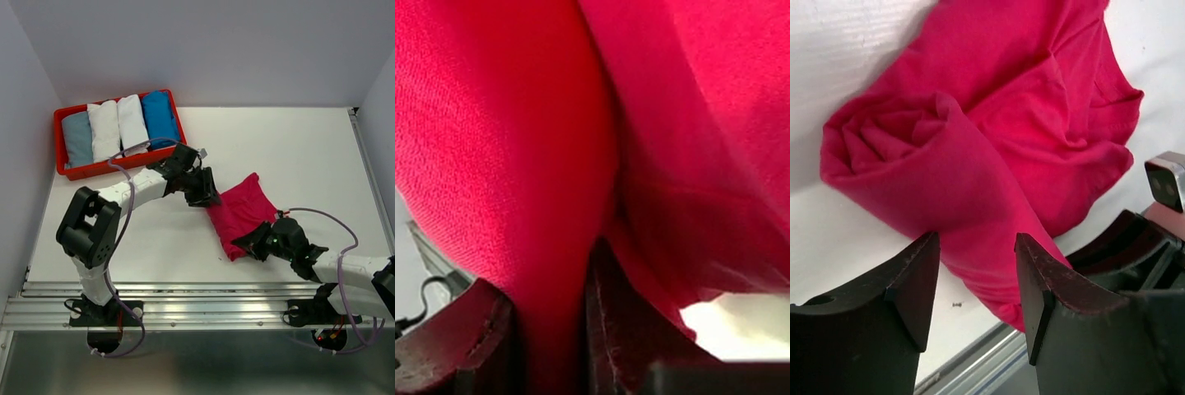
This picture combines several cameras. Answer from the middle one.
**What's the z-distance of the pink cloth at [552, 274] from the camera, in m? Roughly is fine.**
0.12

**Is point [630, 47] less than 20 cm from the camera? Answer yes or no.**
yes

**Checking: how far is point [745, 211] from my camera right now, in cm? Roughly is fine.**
12

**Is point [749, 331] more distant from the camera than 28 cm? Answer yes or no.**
no

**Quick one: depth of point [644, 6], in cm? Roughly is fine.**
13

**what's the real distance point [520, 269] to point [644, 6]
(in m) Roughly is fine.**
0.06

